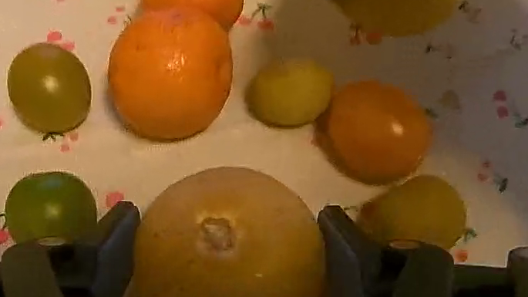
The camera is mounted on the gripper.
If someone said the round tan fruit at pixel x=230, y=270 is to the right of the orange tomato at pixel x=375, y=130 in this photo, would they be right?
Options: yes | no
-> no
If you index the photo as a matrix with rows counted from the top, does the round tan fruit at pixel x=230, y=270 sit in a later row than the orange tomato at pixel x=375, y=130?
Options: yes | no
-> yes
In a swap of the round tan fruit at pixel x=230, y=270 and the orange tomato at pixel x=375, y=130, is the orange tomato at pixel x=375, y=130's trip across the image toward the left or right?
Options: left | right
-> left
In which direction, left or right, would the orange fruit at pixel x=169, y=64 travel across the frame if it were brought toward the middle?
Options: right | left
-> right
Compared with the orange fruit at pixel x=169, y=64, does the round tan fruit at pixel x=230, y=270 need the focus ring turned more toward minimum focus?
Options: yes | no
-> yes
